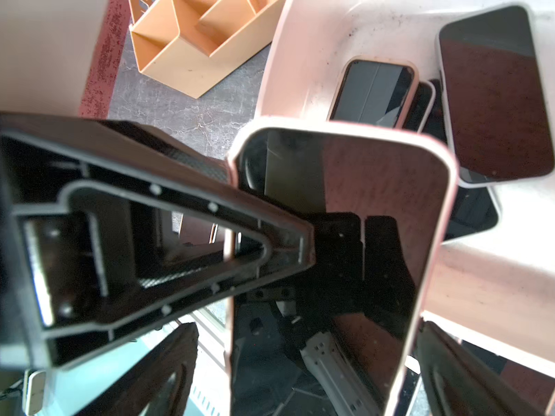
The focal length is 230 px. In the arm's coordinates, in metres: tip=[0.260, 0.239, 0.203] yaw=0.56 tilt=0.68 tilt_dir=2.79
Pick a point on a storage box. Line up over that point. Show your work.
Storage box: at (194, 39)
Spot straight below the gripper: (378, 264)
Offset right in the picture ≈ -0.210 m
Offset up in the picture ≈ 0.258 m
Picture right, in the arm's axes = (cos(yaw), sin(yaw)) = (cos(0.56), sin(0.56)) = (0.847, 0.531)
Picture up, in the arm's axes = (-sin(yaw), cos(yaw)) = (-0.531, 0.847)
Move = offset right × picture right + offset up × picture up = -0.210 × (0.847, 0.531) + 0.258 × (-0.531, 0.847) = (-0.315, 0.107) m
New position = tip + move = (0.260, 0.239) + (-0.315, 0.107) = (-0.055, 0.346) m
Distance to move = √((-0.315)² + 0.107²) = 0.333 m
Lined up before the move (within 0.02 m)? 0.333 ≥ 0.02, so no
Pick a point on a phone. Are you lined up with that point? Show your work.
Phone: at (495, 111)
Spot straight below the gripper: (378, 264)
Offset right in the picture ≈ 0.105 m
Offset up in the picture ≈ 0.137 m
Picture right, in the arm's axes = (cos(yaw), sin(yaw)) = (cos(0.56), sin(0.56)) = (0.847, 0.531)
Picture up, in the arm's axes = (-sin(yaw), cos(yaw)) = (-0.531, 0.847)
Move = offset right × picture right + offset up × picture up = 0.105 × (0.847, 0.531) + 0.137 × (-0.531, 0.847) = (0.016, 0.172) m
New position = tip + move = (0.260, 0.239) + (0.016, 0.172) = (0.276, 0.411) m
Distance to move = √(0.016² + 0.172²) = 0.173 m
Lined up (within 0.02 m)? 0.173 ≥ 0.02, so no
